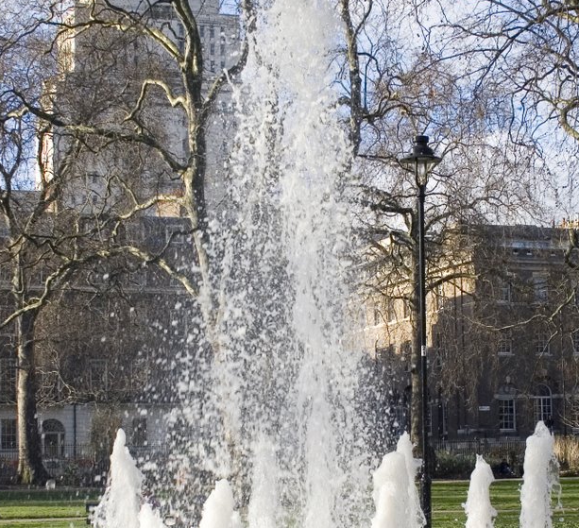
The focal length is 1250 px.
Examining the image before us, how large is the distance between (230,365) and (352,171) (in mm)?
4966

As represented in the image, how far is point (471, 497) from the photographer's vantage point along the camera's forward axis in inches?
434

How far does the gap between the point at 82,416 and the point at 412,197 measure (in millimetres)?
45107

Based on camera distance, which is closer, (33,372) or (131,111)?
(131,111)

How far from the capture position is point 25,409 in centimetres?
4251

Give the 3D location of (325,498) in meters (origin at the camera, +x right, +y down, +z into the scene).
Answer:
(0.36, 2.38, 12.63)

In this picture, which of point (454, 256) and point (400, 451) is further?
point (454, 256)

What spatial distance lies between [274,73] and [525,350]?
5043 centimetres

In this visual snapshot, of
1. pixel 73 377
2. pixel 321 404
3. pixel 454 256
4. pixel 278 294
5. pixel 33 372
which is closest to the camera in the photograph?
pixel 321 404

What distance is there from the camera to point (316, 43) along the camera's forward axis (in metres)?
14.8

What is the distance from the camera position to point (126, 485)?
38.5ft

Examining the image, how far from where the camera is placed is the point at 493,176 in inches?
1158

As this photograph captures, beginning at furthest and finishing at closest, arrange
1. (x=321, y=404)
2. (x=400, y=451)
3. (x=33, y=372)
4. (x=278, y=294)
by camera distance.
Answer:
1. (x=33, y=372)
2. (x=278, y=294)
3. (x=321, y=404)
4. (x=400, y=451)

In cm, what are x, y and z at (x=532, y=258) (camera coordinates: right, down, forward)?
(1027, -25, 5277)

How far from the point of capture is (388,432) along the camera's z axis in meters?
44.4

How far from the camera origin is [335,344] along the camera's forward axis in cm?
1404

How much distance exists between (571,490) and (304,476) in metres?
24.1

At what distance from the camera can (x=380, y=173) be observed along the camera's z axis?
31.1 metres

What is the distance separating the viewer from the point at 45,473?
4466 cm

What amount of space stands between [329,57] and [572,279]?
2835 centimetres

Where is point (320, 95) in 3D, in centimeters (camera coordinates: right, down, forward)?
(37, -197, 1480)

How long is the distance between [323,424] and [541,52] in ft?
20.6

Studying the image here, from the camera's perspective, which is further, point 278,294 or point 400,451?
point 278,294
